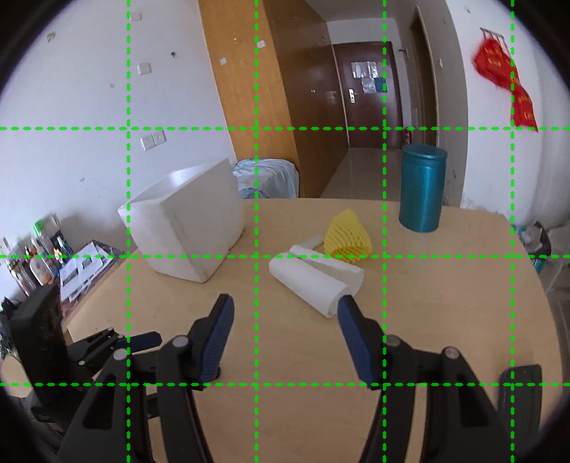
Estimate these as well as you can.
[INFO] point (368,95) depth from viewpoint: 286.5 cm
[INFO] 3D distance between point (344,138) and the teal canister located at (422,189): 339.4 cm
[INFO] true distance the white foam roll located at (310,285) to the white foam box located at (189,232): 19.4 cm
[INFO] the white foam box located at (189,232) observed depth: 30.7 cm
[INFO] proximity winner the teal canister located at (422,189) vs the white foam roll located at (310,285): the white foam roll
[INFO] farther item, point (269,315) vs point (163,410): point (269,315)
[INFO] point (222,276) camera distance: 35.2 cm
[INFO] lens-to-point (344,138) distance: 319.1 cm
